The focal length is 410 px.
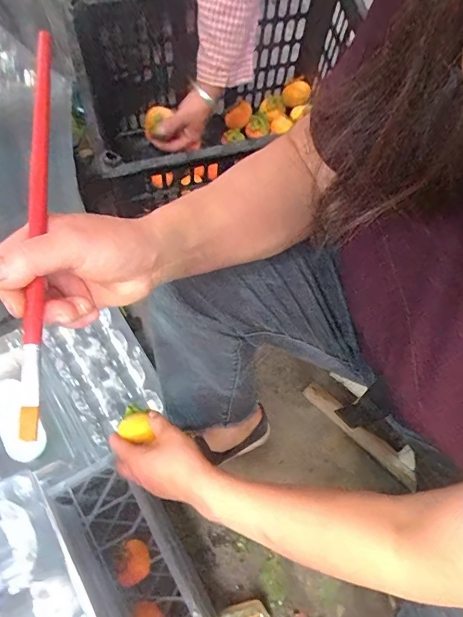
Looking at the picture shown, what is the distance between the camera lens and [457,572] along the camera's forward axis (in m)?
0.277

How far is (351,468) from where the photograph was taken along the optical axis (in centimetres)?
74.7

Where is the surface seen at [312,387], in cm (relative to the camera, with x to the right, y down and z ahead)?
(15.1, 15.5, 77.3)

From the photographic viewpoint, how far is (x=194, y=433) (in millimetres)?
617

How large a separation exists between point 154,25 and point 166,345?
67.0cm

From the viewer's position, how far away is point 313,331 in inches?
18.94

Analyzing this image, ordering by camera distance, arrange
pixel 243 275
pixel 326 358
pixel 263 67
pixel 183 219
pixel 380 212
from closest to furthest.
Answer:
pixel 380 212, pixel 183 219, pixel 243 275, pixel 326 358, pixel 263 67

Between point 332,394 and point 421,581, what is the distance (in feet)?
1.560

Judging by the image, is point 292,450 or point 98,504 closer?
point 98,504

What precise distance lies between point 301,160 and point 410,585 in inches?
13.84

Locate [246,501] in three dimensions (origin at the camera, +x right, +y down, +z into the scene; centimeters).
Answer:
(1.3, 18.1, 36.1)

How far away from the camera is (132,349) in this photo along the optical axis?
0.671 m

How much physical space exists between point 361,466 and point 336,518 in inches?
18.31

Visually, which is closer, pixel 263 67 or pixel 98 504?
pixel 98 504

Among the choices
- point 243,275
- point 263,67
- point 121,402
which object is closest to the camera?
point 243,275

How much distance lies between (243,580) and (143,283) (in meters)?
0.588

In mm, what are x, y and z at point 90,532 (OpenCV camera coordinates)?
(-201, 320, 538)

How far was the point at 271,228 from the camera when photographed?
1.219ft

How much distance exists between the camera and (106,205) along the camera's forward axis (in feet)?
2.170

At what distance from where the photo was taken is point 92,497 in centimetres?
55.2

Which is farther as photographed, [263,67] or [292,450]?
[263,67]

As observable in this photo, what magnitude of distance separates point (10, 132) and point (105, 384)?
355 millimetres

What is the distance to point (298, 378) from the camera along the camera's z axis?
0.806 meters
